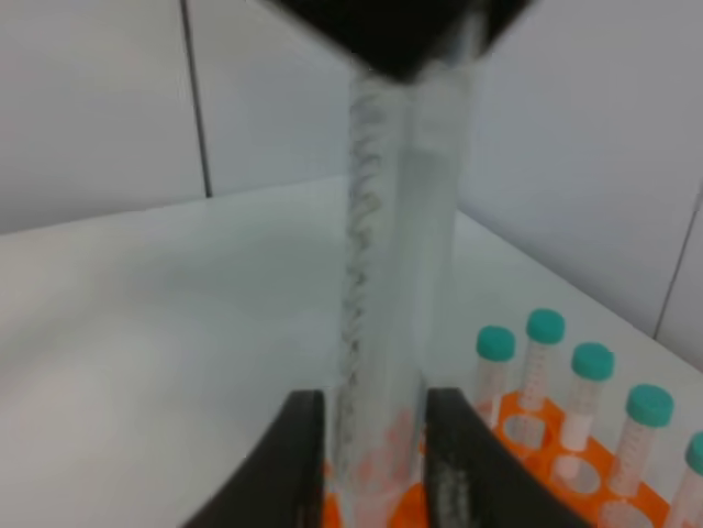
- Estimate how far from the lens the spot at column 100, row 270 is. [inches]
- 25.3 inches
- From where the camera stands, is the spot at column 450, row 319 or the spot at column 28, row 435 closer?
- the spot at column 28, row 435
- Which has the larger depth value, the spot at column 129, row 436 or the spot at column 625, row 325?
- the spot at column 625, row 325
- What is the depth value of the spot at column 341, row 175 (inches)?
- 34.0 inches
- Find the distance between the spot at column 112, row 242 and the camera. [inches]
- 27.0 inches
- What's the 3D distance the spot at column 450, row 319 to the spot at column 625, row 325 (inches)?
- 6.3 inches
- Between the spot at column 100, row 270 and the spot at column 341, row 175, what's the distance (inches)?
- 13.3 inches
